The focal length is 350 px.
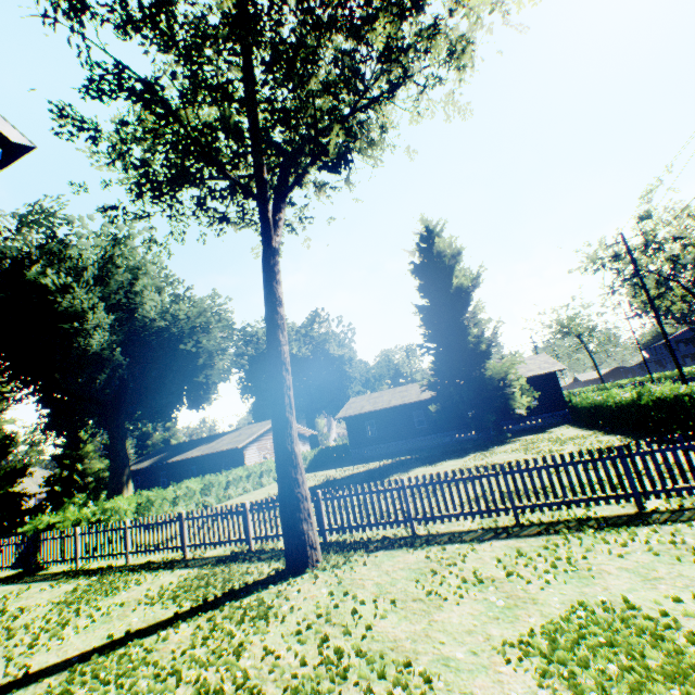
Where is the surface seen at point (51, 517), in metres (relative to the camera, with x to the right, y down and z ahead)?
(-12.07, 6.93, 14.18)

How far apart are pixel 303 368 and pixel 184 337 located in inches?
765

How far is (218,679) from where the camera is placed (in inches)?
183

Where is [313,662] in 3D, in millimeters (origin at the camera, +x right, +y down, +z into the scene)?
(-451, 4160, 4582)

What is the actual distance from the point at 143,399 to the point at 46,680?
2851cm

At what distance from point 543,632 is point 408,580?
8.71 ft

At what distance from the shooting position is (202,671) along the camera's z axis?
4883 millimetres

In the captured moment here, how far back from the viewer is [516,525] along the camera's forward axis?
26.6 ft

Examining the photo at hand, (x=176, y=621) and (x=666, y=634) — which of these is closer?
(x=666, y=634)

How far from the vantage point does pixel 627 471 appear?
764 cm

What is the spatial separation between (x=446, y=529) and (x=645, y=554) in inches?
162

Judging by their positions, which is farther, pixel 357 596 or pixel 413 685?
pixel 357 596

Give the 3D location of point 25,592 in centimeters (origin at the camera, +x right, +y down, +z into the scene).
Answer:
(-1007, 766, 1087)

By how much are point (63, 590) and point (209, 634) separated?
7913mm

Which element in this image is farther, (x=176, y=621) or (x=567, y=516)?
(x=567, y=516)

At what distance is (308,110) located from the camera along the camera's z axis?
13180 millimetres

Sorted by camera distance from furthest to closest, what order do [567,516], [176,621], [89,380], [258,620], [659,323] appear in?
[89,380] → [659,323] → [567,516] → [176,621] → [258,620]

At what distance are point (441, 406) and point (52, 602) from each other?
26.7m

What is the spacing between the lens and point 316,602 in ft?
20.4

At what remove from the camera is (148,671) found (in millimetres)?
5148

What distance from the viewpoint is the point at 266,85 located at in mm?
8406

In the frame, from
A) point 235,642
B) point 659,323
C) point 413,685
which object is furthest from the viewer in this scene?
point 659,323

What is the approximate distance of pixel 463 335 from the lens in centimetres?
2886
